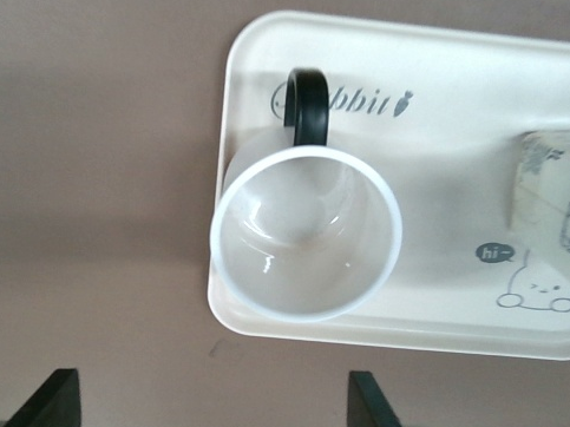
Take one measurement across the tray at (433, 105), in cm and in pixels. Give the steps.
Real span ≈ 22.6 cm
Opposite edges: (408, 348), (433, 28)
Span in pixels = √((433 − 408)² + (348 − 28)²) = 321 px
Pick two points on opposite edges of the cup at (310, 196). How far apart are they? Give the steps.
Real span ≈ 8.7 cm
Opposite edges: (211, 255), (366, 164)
Span in pixels = √((366 − 211)² + (255 − 164)²) = 180 px
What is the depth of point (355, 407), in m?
0.14
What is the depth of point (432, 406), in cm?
38.1
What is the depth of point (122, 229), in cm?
32.1
